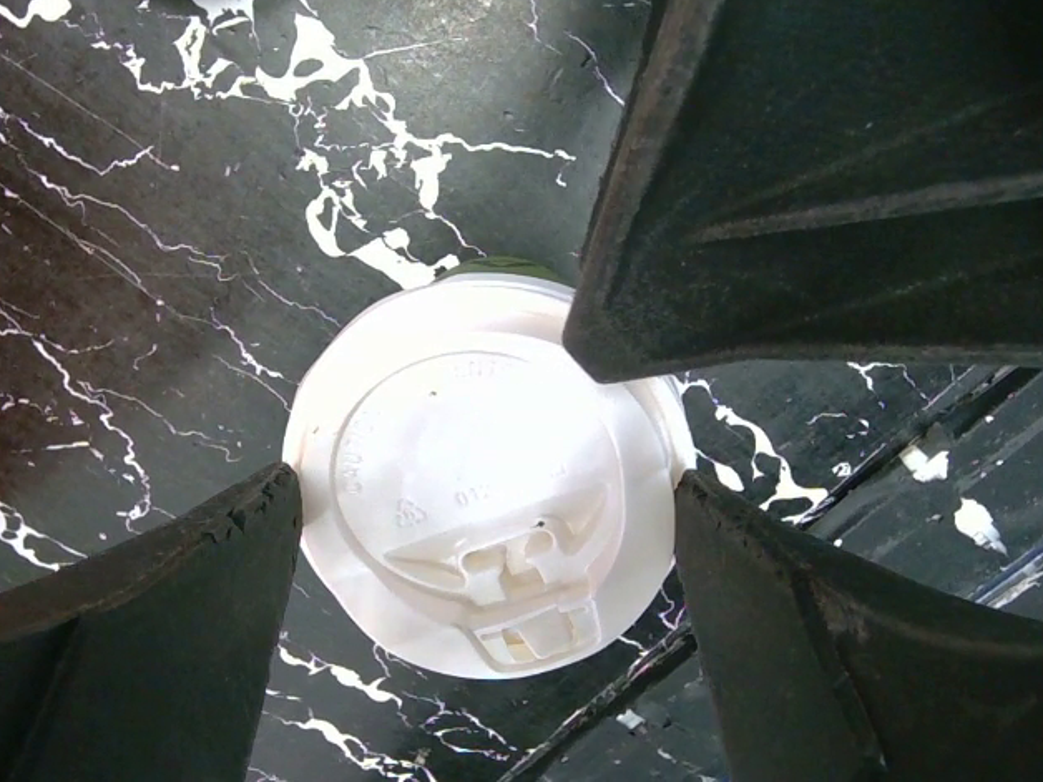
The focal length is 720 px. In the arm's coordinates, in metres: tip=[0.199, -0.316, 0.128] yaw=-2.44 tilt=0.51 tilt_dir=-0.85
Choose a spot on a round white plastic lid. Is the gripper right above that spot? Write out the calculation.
Round white plastic lid: at (492, 467)
Where the gripper would land: (485, 475)
Error right in the image ≈ 0.001 m
Error up in the image ≈ 0.003 m
Image right, in the arm's axes = (cos(yaw), sin(yaw)) = (cos(-2.44), sin(-2.44)) = (-0.764, -0.645)
Image up, in the arm's axes = (-sin(yaw), cos(yaw)) = (0.645, -0.764)
Move = error right · image right + error up · image up = 0.001 · (-0.764, -0.645) + 0.003 · (0.645, -0.764) = (0.001, -0.003) m
Target = tip + move = (0.199, -0.316) + (0.001, -0.003) = (0.200, -0.319) m
Length of the move = √(0.001² + (-0.003)²) = 0.003 m
Lined up (within 0.02 m)? 0.003 < 0.02, so yes
